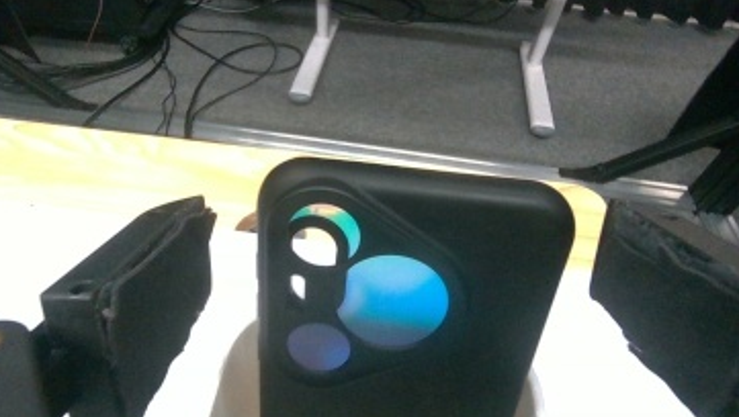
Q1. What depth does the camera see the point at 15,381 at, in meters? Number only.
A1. 0.052

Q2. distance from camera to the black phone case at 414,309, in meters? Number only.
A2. 0.116

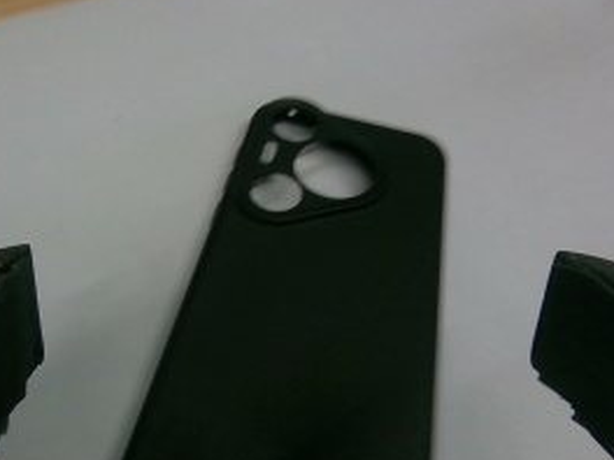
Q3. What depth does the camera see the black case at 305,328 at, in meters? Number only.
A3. 0.148

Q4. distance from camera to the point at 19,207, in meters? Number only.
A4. 0.165

